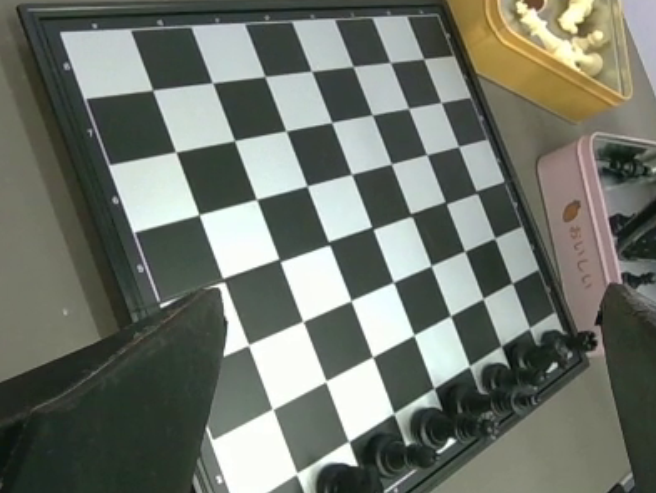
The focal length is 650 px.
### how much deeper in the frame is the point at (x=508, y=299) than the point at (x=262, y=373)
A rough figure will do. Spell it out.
five inches

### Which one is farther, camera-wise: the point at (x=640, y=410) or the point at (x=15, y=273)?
the point at (x=15, y=273)

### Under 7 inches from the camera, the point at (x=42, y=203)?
nope

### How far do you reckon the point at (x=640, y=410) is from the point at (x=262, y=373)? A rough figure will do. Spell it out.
ten inches

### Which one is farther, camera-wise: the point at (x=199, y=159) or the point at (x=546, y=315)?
the point at (x=546, y=315)

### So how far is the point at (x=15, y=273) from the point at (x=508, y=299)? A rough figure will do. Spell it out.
twelve inches

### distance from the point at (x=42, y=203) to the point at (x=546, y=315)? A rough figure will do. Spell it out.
fourteen inches

